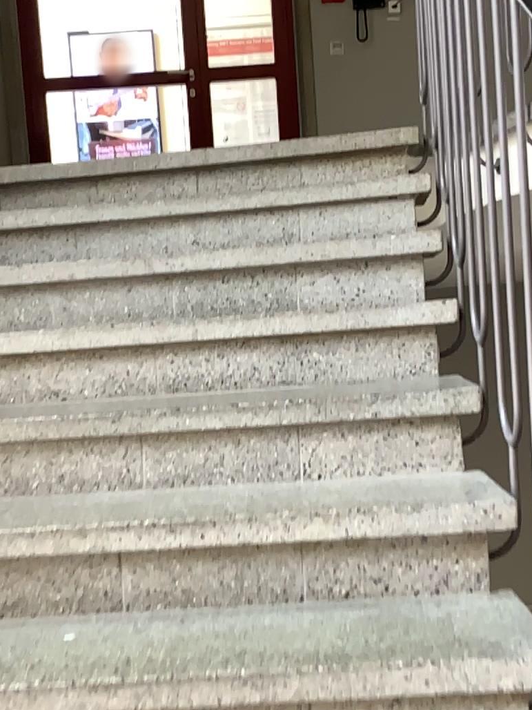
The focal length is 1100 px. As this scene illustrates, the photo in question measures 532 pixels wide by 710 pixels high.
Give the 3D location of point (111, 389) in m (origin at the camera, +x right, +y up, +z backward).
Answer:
(-0.32, -0.07, -2.26)

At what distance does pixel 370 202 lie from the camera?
304cm

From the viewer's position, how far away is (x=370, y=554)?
6.05 feet

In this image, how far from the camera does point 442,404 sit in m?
2.16

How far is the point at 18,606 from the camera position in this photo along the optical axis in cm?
180

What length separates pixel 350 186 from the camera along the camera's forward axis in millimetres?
3115

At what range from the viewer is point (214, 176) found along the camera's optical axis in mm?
3203

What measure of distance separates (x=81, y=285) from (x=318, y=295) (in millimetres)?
575

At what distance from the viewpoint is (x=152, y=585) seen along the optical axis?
1819mm

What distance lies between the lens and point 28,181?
3.17 metres

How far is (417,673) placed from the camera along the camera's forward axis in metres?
1.53

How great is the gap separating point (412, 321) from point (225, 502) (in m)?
0.80

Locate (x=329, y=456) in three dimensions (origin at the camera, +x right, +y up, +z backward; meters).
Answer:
(0.12, -0.19, -2.05)

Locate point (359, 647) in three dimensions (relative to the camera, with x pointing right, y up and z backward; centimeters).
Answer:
(14, -42, -159)
